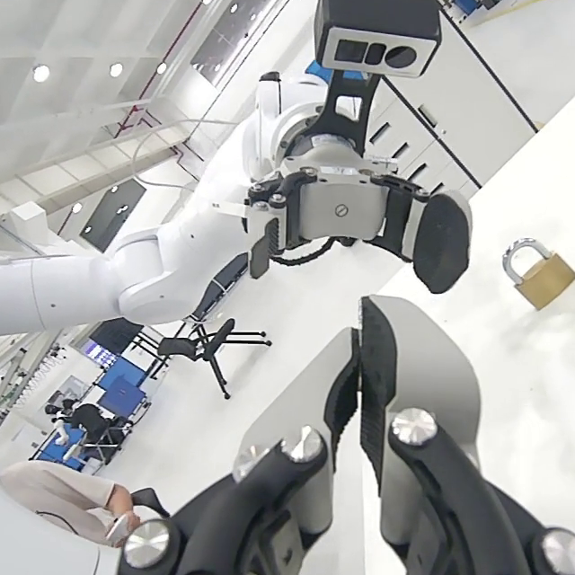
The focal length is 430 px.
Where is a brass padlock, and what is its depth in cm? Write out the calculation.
Position in the image: (548, 277)
Opposite edges: (516, 289), (552, 253)
Size in pixels = √((552 − 516)² + (289 − 253)²) = 51 px
Actual size ≈ 4.1 cm
Depth = focal length × actual size ÷ size in pixels = 430 × 4.1 ÷ 51 = 34.6 cm
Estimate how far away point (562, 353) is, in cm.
31.8
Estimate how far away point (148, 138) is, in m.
5.589
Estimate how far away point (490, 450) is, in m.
0.318
